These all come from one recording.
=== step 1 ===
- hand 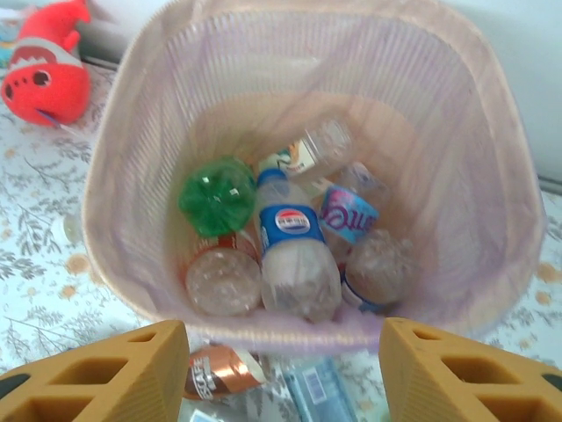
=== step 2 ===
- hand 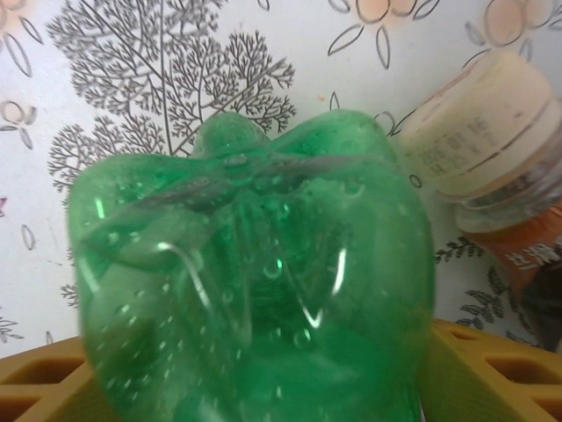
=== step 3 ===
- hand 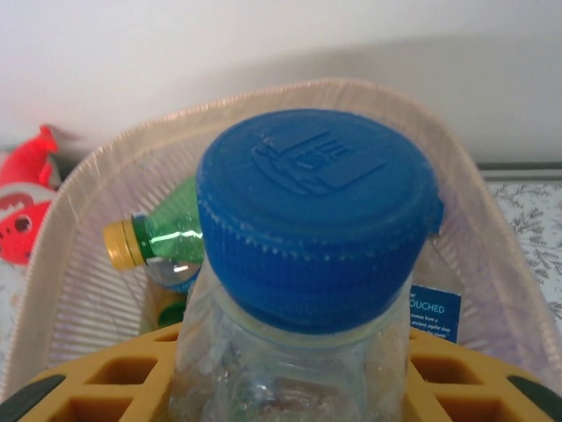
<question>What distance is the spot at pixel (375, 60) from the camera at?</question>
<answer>37.1 cm</answer>
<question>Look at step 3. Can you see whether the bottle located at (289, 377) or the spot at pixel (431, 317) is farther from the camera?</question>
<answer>the spot at pixel (431, 317)</answer>
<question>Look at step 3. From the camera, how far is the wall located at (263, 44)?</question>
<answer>37.0 cm</answer>
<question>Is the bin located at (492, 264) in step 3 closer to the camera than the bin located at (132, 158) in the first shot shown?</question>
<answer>yes</answer>
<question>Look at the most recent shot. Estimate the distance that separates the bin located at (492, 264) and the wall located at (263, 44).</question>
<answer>31.5 cm</answer>
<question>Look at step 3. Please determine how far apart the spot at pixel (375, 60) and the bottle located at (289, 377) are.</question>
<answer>38.1 cm</answer>
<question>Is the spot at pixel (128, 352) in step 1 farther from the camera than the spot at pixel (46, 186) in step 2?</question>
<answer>no</answer>
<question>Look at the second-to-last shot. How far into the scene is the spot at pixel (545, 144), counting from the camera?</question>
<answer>7.1 cm</answer>
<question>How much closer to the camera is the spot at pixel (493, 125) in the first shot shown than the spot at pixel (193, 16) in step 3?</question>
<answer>13.9 cm</answer>
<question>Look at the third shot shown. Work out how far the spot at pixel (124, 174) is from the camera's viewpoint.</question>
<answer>23.9 cm</answer>
